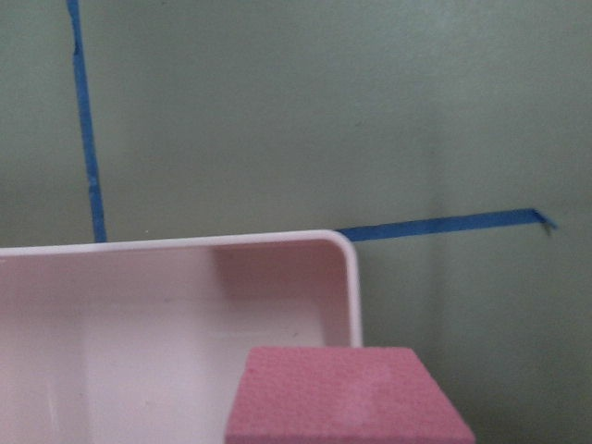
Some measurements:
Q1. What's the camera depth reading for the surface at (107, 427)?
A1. Maybe 12.1 in.

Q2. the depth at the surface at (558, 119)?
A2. Maybe 10.5 in.

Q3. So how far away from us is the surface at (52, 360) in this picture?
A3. I'd estimate 12.4 in.

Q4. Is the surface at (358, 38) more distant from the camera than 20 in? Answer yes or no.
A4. no

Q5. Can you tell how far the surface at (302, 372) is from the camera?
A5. It's 5.7 in away.

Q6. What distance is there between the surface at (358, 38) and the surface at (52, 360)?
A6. 12.5 in or so.

